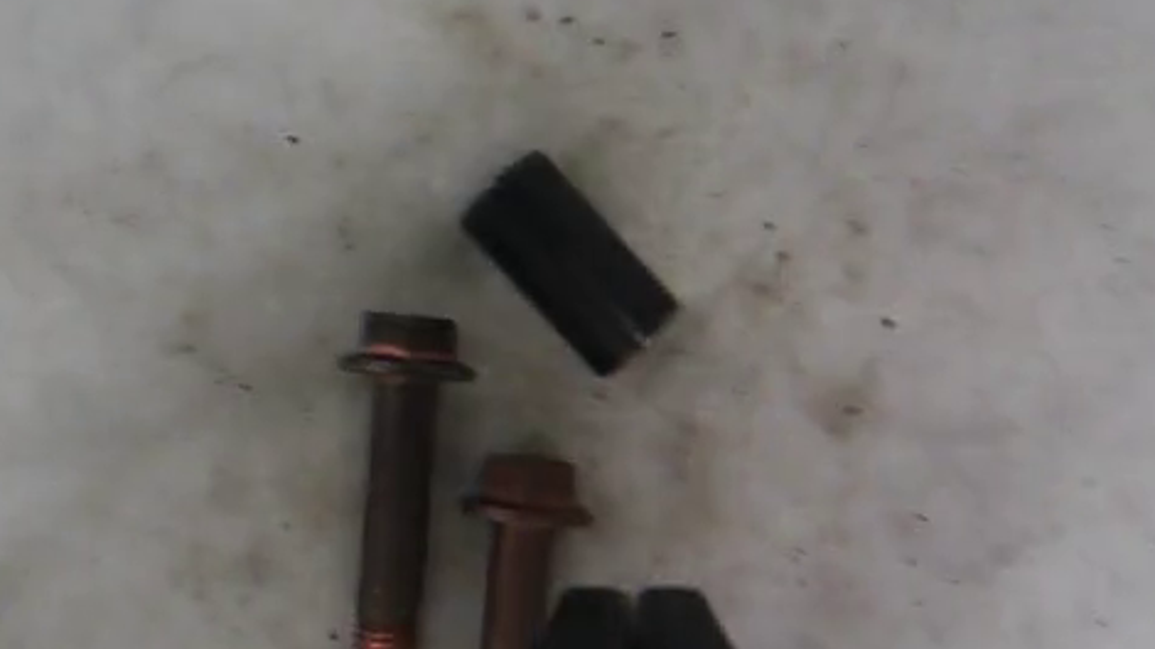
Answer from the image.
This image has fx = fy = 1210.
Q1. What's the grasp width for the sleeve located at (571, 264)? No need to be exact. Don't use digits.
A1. Seventeen millimetres

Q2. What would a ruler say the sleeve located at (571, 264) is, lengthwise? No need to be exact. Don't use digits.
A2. Thirty-five millimetres

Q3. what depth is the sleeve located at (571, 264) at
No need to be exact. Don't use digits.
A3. One hundred eighty-six millimetres

